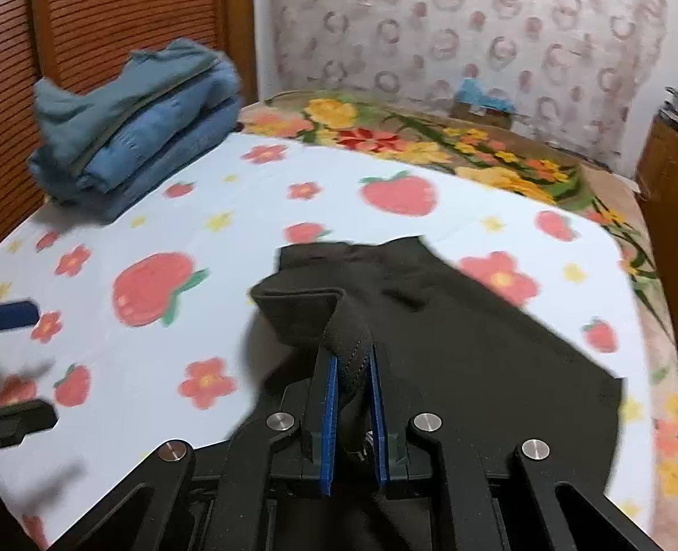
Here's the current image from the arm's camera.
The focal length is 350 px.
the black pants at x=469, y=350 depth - 22.0 centimeters
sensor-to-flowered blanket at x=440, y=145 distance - 107.7 centimeters
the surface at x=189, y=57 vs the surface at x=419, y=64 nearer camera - The surface at x=189, y=57
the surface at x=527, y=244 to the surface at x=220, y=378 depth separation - 10.0 centimeters
